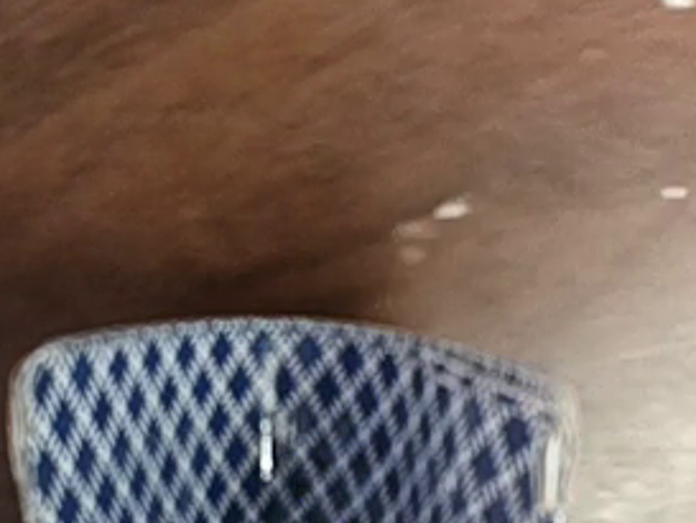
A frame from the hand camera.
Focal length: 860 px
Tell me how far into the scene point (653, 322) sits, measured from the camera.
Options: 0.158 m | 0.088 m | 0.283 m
0.088 m

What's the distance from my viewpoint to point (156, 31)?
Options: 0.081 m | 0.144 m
0.081 m

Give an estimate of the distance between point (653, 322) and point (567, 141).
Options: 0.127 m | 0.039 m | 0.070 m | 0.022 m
0.022 m

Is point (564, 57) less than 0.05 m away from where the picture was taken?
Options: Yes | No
No

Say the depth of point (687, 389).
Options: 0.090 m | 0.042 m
0.090 m

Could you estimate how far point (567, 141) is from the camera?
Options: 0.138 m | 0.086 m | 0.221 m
0.086 m

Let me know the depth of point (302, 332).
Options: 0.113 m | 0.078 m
0.078 m

